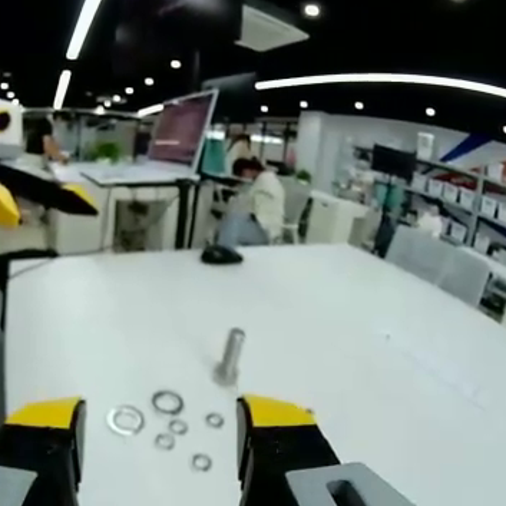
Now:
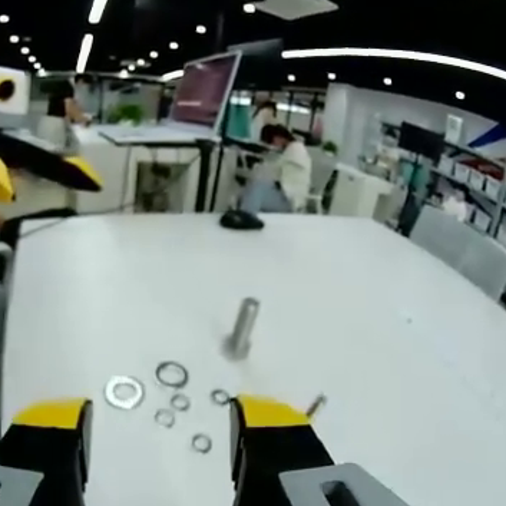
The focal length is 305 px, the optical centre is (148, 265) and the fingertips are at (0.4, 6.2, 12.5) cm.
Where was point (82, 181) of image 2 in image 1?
[81, 207]
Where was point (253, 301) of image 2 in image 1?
[238, 331]
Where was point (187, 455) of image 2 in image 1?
[187, 474]
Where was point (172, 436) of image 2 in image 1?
[172, 458]
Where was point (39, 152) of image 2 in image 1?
[37, 181]
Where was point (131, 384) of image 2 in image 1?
[130, 413]
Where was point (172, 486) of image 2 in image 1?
[176, 502]
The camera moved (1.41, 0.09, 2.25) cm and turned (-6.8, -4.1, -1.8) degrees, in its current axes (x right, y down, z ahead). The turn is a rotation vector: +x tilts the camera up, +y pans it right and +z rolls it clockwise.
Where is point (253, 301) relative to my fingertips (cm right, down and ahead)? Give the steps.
Match in image 1: (238, 331)
Lens distortion: small
With the camera's turn undone = (238, 331) rotated by (6.8, 4.1, 1.8) degrees = (259, 298)
Disparity in x = 259 - 253 = 6 px, too small to triangulate
Depth ~ 28.3 cm
Right of the camera ~ 10.1 cm
Down from the camera ~ 3.6 cm
From the fingertips = (right, down, depth) - fingertips = (10.1, 3.6, 28.3) - (0.4, 6.2, 12.5) = (9.7, -2.6, 15.8) cm
Between the fingers? no
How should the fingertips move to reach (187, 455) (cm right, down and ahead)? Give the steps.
Match in image 1: (187, 474)
Lens distortion: too large to triangulate
Depth ~ 20.3 cm
Right of the camera ~ 3.0 cm
Down from the camera ~ 14.9 cm
From the fingertips = (right, down, depth) - fingertips = (3.0, 14.9, 20.3) - (0.4, 6.2, 12.5) = (2.6, 8.7, 7.8) cm
Between the fingers? no
